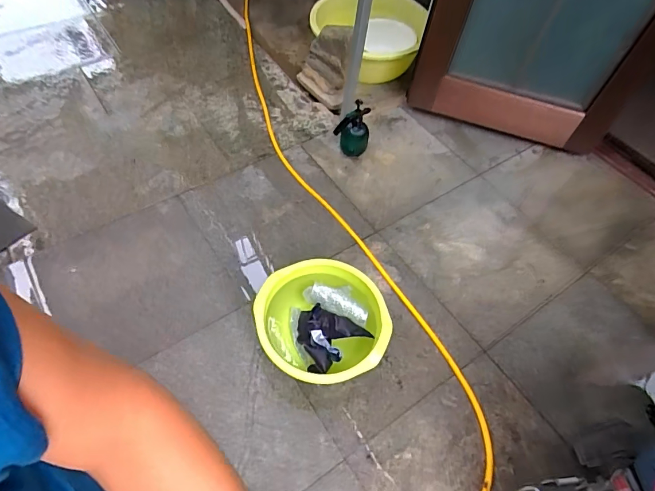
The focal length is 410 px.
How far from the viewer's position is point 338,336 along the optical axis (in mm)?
1254

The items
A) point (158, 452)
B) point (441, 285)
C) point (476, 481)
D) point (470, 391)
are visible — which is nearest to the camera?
point (158, 452)

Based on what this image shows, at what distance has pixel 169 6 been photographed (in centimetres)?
218.7

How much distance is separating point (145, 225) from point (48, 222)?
14.10 inches

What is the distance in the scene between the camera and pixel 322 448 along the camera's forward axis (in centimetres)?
120.5

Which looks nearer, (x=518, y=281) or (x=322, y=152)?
(x=518, y=281)

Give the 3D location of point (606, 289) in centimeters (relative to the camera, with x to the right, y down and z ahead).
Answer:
(104.7, 16.7, 154.7)

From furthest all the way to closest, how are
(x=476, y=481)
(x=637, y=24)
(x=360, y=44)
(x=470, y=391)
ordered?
1. (x=637, y=24)
2. (x=360, y=44)
3. (x=470, y=391)
4. (x=476, y=481)

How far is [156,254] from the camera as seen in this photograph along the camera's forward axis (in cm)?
149.5

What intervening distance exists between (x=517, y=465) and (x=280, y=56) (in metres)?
1.99

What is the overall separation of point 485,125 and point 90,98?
1793mm

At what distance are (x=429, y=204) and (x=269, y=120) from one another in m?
0.82

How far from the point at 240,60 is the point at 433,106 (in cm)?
94.4

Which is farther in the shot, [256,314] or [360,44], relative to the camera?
[360,44]

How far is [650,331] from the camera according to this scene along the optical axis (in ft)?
5.00

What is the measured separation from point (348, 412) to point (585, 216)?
1279 mm

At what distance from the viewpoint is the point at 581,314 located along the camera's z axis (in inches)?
58.97

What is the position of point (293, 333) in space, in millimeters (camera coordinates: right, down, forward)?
(-106, 279, 1306)

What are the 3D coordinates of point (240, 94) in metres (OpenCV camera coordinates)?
(-0.410, -0.708, 1.931)

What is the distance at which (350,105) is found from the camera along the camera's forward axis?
218.3 cm

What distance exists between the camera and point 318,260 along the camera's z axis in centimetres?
133.8

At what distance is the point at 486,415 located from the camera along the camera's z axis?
1279 mm
